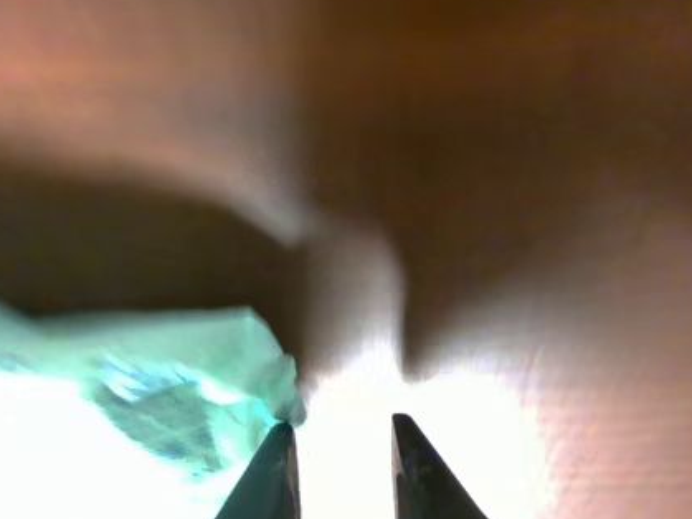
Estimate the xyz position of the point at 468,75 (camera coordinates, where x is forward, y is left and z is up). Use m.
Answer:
(0.080, -0.018, 0.027)

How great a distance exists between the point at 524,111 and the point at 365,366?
5.3 cm

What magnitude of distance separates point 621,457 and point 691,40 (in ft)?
0.24

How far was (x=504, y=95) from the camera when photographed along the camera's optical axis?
0.08 metres

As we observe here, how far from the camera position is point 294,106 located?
0.281ft

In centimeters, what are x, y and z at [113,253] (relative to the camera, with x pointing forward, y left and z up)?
(10.1, 4.5, 0.1)

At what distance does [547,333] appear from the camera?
95 millimetres

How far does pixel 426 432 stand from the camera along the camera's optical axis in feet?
0.35

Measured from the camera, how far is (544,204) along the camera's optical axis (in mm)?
86

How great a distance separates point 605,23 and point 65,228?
97mm

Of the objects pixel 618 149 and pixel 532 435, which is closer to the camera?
pixel 618 149

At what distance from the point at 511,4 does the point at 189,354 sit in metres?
0.08

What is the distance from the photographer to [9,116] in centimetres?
9.3

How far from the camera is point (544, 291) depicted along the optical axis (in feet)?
0.30

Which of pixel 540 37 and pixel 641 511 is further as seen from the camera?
pixel 641 511

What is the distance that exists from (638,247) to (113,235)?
0.09m

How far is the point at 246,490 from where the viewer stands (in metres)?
0.07

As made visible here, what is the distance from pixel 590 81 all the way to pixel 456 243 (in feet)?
0.10

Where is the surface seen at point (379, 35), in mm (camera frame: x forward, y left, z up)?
(80, -5, 33)

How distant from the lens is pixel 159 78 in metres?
0.09

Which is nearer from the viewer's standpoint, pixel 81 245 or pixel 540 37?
pixel 540 37
